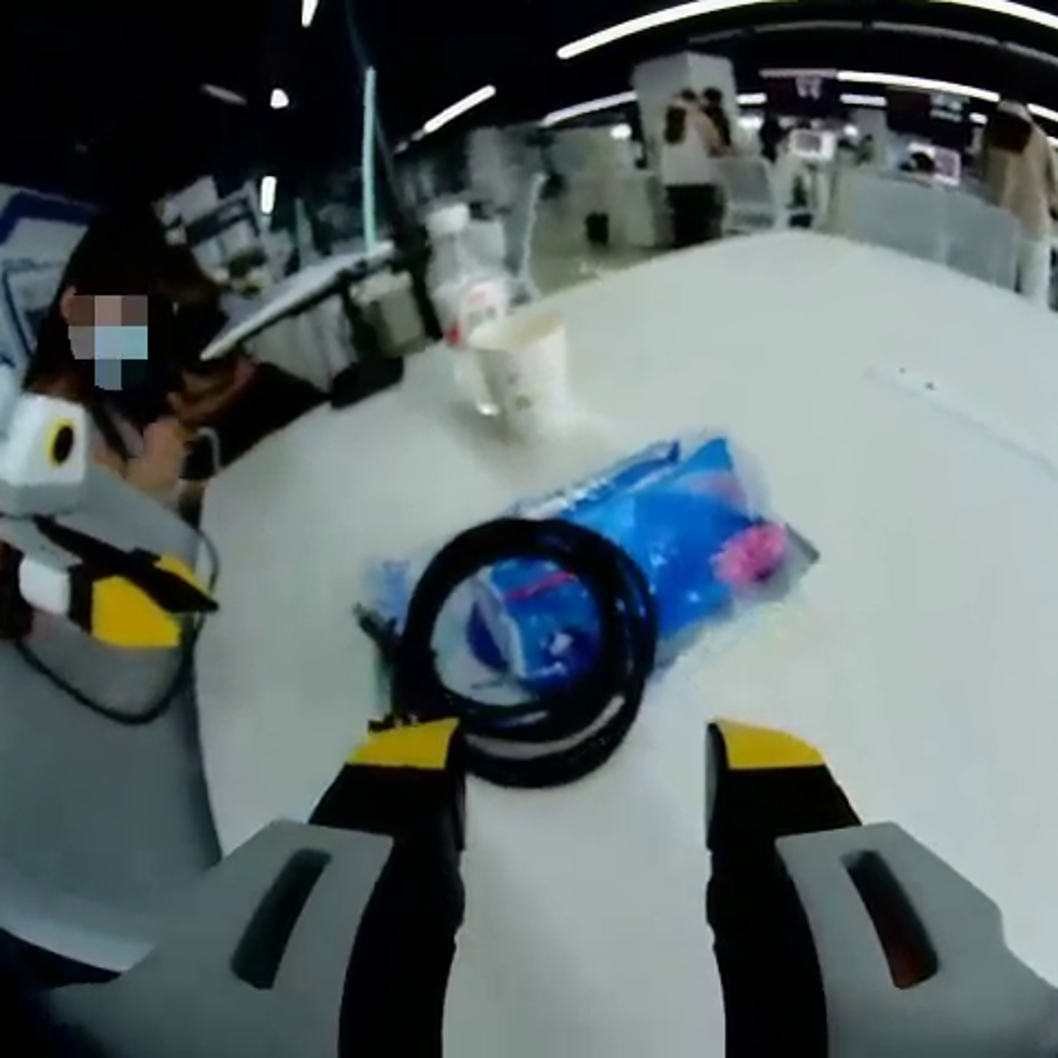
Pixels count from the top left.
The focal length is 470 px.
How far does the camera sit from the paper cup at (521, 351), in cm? about 28.5 cm
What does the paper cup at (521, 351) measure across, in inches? about 2.2 in
